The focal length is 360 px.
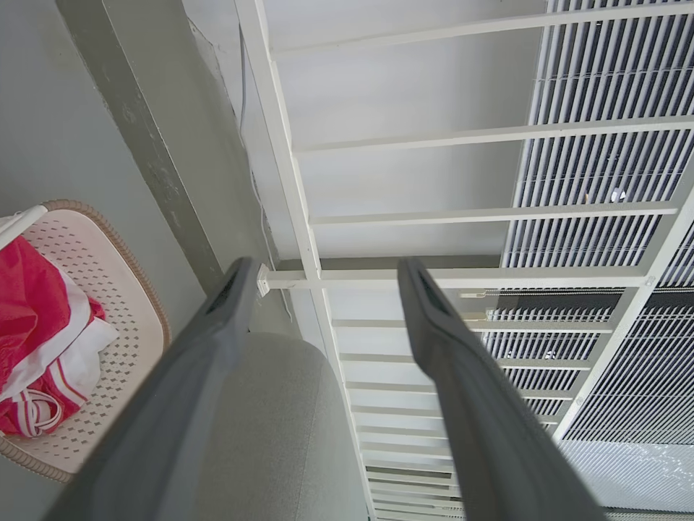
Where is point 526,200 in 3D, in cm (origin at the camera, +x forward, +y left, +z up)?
(84.3, -41.3, 13.9)

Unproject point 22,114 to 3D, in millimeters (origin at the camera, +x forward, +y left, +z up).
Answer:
(413, 430, 193)

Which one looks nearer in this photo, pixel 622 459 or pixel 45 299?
pixel 45 299

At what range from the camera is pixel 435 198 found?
3.390 feet

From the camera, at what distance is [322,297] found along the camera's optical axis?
3.408 feet

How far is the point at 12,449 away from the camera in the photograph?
0.280m

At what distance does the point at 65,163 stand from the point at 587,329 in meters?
1.278

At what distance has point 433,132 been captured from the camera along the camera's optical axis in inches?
36.30

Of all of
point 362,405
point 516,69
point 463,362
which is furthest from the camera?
point 362,405

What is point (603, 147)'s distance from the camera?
0.746 meters

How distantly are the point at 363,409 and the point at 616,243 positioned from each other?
3.509 feet

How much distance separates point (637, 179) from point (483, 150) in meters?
0.325

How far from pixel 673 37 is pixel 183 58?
0.905 metres

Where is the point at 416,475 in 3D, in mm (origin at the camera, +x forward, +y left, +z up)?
(1829, -351, -1078)

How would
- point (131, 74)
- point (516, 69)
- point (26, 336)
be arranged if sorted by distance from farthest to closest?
point (516, 69), point (131, 74), point (26, 336)

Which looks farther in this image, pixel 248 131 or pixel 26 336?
pixel 248 131

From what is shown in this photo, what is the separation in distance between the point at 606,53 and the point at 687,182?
11.96 inches

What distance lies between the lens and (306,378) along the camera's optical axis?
0.690 m

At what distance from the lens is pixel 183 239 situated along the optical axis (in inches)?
29.34

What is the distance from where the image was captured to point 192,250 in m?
0.764

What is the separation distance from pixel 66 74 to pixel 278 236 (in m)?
0.729

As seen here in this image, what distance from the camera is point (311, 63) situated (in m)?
0.825
